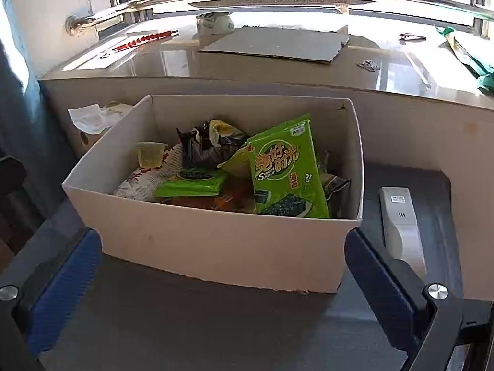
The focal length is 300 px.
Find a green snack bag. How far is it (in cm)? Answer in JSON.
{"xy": [192, 182], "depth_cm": 34.9}
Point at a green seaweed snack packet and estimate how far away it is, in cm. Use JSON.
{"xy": [282, 158], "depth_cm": 29.3}
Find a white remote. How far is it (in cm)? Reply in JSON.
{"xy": [399, 221], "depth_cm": 29.7}
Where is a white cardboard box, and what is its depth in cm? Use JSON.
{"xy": [224, 247], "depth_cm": 25.2}
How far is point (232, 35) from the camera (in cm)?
65.8
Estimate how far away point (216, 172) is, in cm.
37.0
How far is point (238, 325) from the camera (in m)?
0.252
